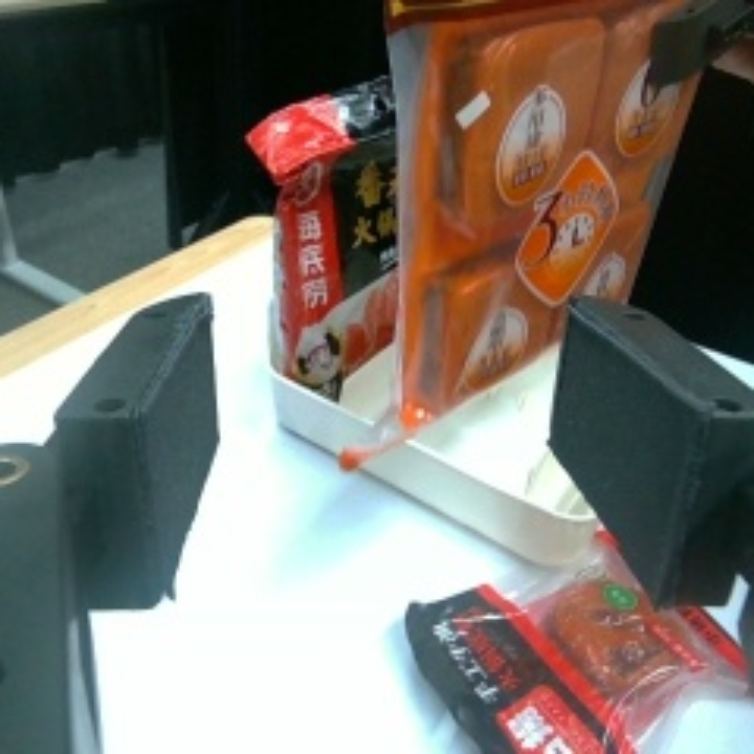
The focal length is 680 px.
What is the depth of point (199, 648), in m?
0.331
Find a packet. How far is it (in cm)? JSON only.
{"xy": [325, 142], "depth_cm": 35.2}
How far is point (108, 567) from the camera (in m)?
0.080
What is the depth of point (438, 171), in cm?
20.6
